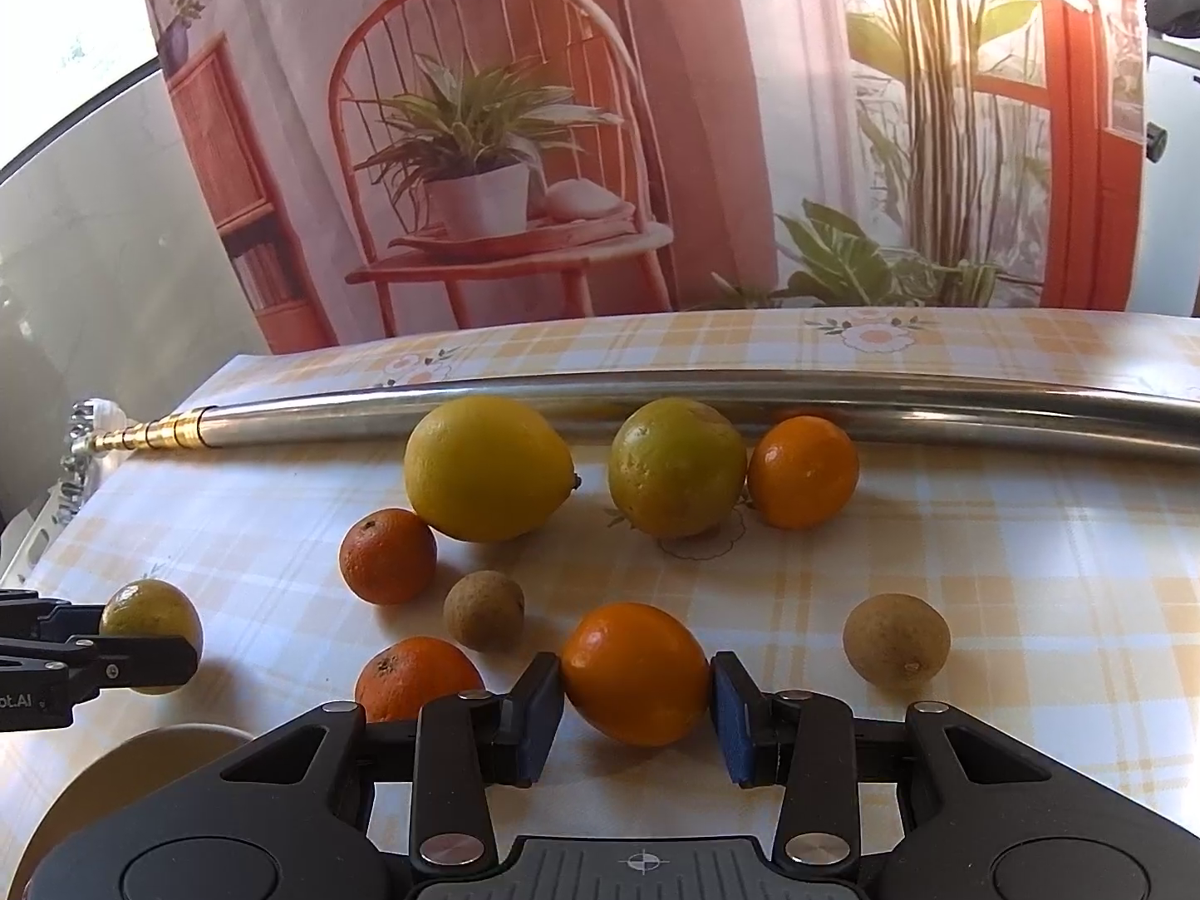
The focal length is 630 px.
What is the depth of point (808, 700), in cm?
9.6
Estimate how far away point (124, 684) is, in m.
0.158
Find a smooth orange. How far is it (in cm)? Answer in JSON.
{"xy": [636, 673], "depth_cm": 13.1}
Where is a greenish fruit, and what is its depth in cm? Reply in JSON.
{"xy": [678, 467], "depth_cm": 19.8}
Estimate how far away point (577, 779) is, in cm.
16.2
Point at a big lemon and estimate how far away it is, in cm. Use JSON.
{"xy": [487, 469], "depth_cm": 21.0}
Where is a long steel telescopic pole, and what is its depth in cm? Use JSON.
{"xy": [749, 407], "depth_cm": 23.9}
